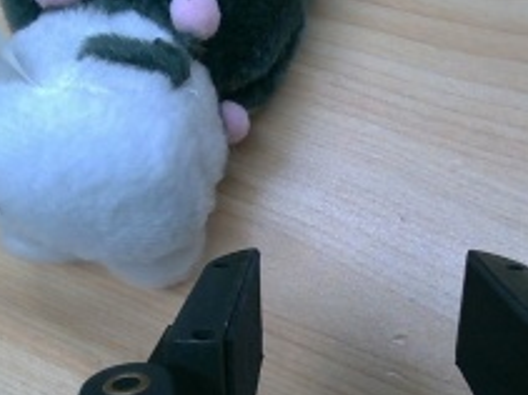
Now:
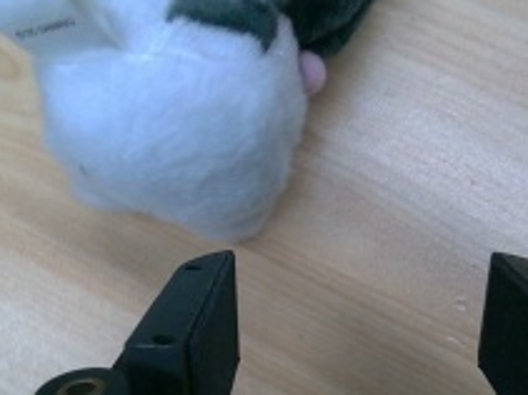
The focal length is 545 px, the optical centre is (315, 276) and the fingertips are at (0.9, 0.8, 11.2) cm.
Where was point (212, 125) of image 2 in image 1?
[121, 151]
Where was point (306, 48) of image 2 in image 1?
[227, 98]
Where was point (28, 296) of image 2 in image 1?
out of view
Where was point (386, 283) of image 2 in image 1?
[323, 322]
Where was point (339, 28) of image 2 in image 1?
[258, 79]
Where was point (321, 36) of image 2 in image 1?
[241, 86]
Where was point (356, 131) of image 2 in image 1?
[286, 179]
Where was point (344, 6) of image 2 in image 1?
[260, 57]
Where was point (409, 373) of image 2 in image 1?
out of view
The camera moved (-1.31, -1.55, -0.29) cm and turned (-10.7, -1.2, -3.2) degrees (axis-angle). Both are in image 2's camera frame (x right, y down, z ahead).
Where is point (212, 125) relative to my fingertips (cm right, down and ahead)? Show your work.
Same point in image 1: (121, 151)
Lens distortion: small
With the camera's turn undone = (121, 151) rotated by (10.7, 1.2, 3.2) degrees = (132, 28)
Shift in y = 28 - 125 = -97 px
Pixels from centre = 28 - 276 = -248 px
Depth = (focal length * move down - pixels from centre * move ahead) / shift = (545 * (-1.55) - (-248) * (-0.29)) / (-97) = (-844.75 - 71.92) / (-97) = -916.67 / (-97) = 9.5 cm
Right of the camera = (x - centre x) * depth / focal length = (212 - 315) * 9.5 / 545 = -1.8 cm
Down from the camera = (y - centre y) * depth / focal length = (125 - 276) * 9.5 / 545 = -2.6 cm
From the fingertips = (right, down, depth) - fingertips = (-1.8, -2.6, 9.5) - (0.9, 0.8, 11.2) = (-2.7, -3.4, -1.7) cm
Between the fingers? no
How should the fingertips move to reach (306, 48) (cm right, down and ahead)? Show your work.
Same point in image 1: (227, 98)
Lens distortion: small
With the camera's turn undone = (227, 98) rotated by (10.7, 1.2, 3.2) degrees = (246, -28)
Shift in y = -28 - 48 = -76 px
Pixels from centre = -28 - 276 = -304 px
Depth = (focal length * move down - pixels from centre * move ahead) / shift = (545 * (-1.55) - (-304) * (-0.29)) / (-76) = (-844.75 - 88.16) / (-76) = -932.91 / (-76) = 12.3 cm
Right of the camera = (x - centre x) * depth / focal length = (306 - 315) * 12.3 / 545 = -0.2 cm
Down from the camera = (y - centre y) * depth / focal length = (48 - 276) * 12.3 / 545 = -5.1 cm
From the fingertips = (right, down, depth) - fingertips = (-0.2, -5.1, 12.3) - (0.9, 0.8, 11.2) = (-1.1, -5.9, 1.1) cm
Between the fingers? no
